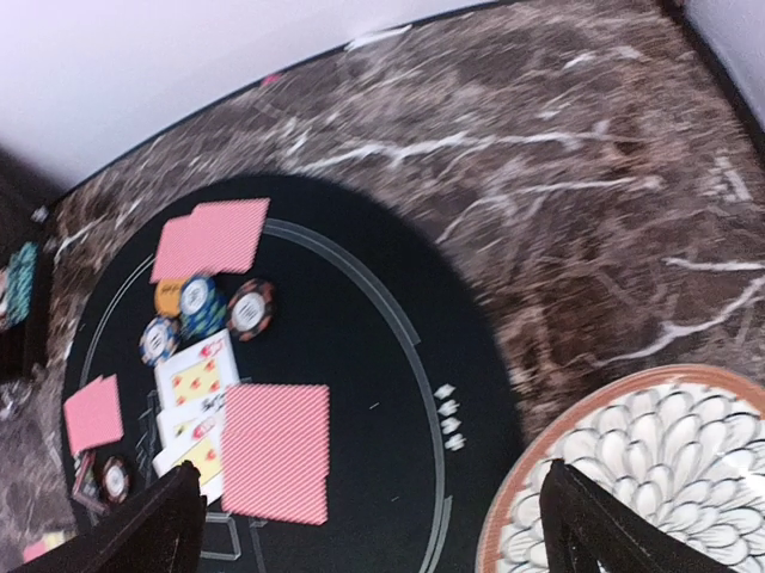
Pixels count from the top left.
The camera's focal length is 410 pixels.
the patterned plate located at x=671, y=436 lateral offset relative to the gripper:
17.2 cm to the right
forward reach from fingertips to the patterned plate located at x=671, y=436:
6.5 cm
